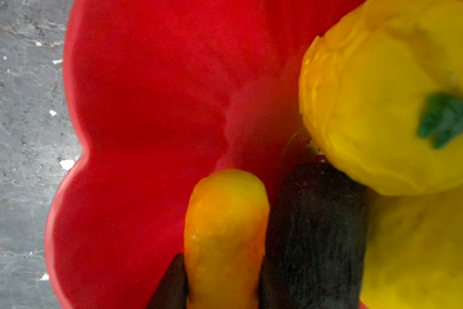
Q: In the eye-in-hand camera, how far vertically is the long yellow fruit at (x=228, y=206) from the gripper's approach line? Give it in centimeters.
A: That's 3.4 centimeters up, gripper frame.
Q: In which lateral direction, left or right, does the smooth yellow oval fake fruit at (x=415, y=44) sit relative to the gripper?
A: Right!
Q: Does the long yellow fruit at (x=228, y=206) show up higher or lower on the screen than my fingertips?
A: The long yellow fruit at (x=228, y=206) is higher in the shot.
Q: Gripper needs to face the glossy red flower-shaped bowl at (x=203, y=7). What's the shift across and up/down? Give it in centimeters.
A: 0.7 centimeters left and 8.7 centimeters up to line up with the glossy red flower-shaped bowl at (x=203, y=7).
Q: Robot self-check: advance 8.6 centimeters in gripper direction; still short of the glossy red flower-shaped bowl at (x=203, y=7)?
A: No.
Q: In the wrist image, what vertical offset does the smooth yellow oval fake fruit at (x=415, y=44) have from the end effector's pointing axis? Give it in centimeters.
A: Target offset 7.9 centimeters up.
